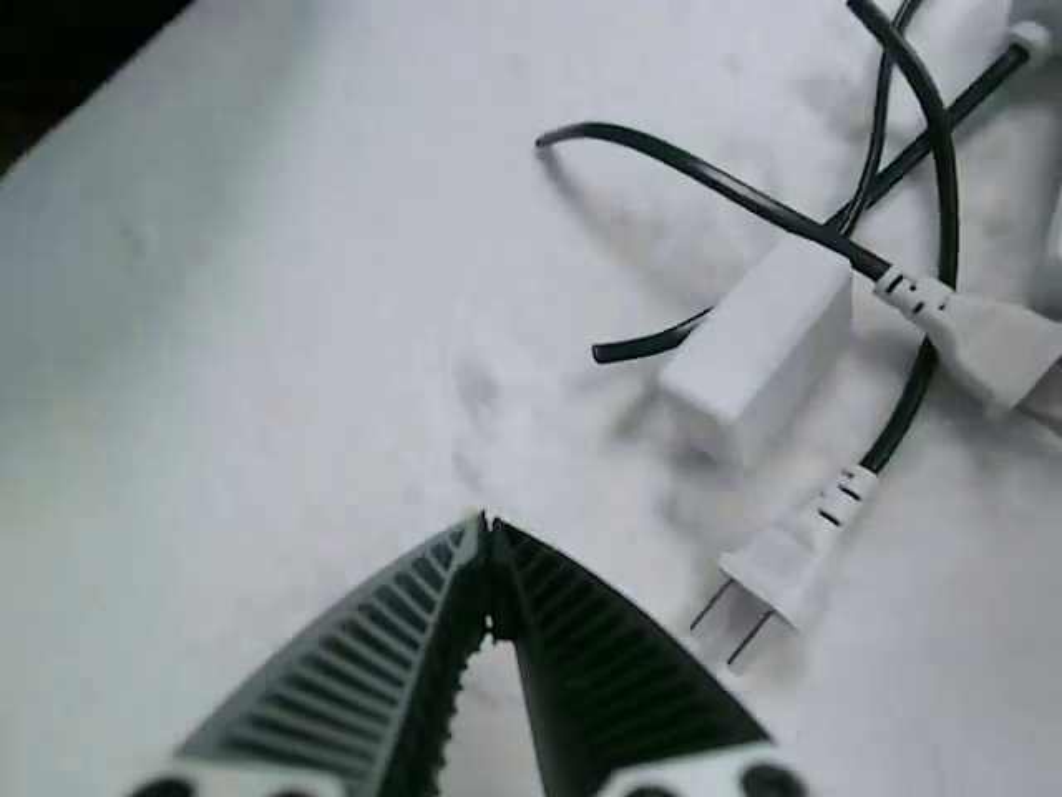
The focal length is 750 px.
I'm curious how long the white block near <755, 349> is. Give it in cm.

4.5 centimeters.

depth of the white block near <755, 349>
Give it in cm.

14.0 centimeters.

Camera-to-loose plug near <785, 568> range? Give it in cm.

15.0 centimeters.

